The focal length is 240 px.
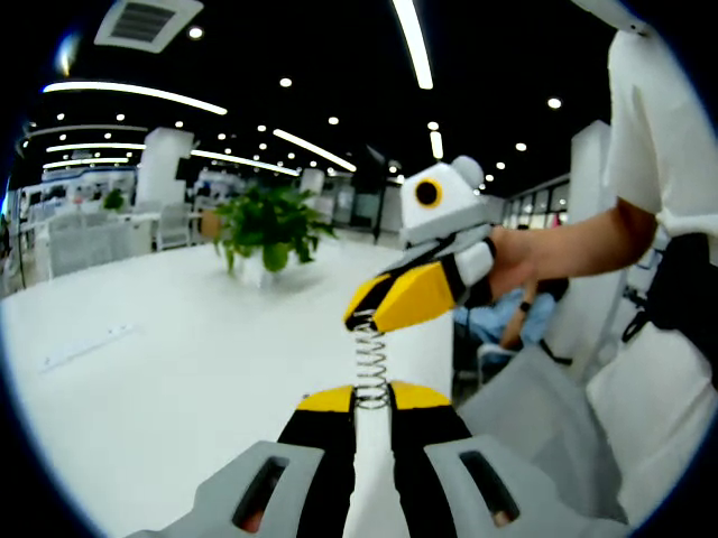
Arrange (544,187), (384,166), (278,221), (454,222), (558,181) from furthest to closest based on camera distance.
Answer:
(544,187) → (558,181) → (384,166) → (278,221) → (454,222)

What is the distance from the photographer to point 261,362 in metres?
0.35

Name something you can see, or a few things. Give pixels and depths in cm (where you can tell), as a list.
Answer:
- black ceiling [315,46]
- green plant [267,230]: 57.8 cm

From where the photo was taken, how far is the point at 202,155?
4.44m

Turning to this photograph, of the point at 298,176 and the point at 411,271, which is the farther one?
the point at 298,176

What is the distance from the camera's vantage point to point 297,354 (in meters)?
0.39

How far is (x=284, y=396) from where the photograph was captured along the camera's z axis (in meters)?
0.29

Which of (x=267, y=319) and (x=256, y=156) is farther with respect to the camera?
(x=256, y=156)

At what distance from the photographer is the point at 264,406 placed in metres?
0.26

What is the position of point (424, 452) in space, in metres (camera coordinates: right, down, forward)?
(0.017, 0.052, 0.054)

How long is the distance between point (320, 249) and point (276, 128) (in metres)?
4.57

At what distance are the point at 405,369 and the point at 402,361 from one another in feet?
0.09

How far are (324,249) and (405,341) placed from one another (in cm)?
96.7

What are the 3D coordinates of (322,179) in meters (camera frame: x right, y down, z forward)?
(-1.098, -2.363, 5.548)

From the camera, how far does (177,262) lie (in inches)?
27.54

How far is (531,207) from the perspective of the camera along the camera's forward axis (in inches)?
173.22

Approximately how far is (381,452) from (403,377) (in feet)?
0.54

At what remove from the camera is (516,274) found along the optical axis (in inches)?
8.45
